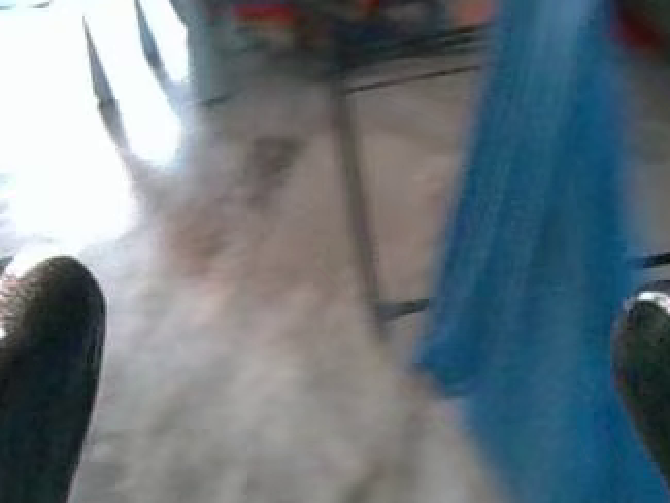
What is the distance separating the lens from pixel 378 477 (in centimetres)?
93.5

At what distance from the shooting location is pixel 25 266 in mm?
89

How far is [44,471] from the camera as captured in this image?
0.260ft

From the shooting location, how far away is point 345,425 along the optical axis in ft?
3.27

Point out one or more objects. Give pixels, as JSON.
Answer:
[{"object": "blue shirt", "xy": [551, 221]}]

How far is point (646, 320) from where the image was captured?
96 mm

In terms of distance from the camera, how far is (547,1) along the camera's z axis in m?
0.49

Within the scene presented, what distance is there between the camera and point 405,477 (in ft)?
3.06

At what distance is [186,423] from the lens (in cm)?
102.8
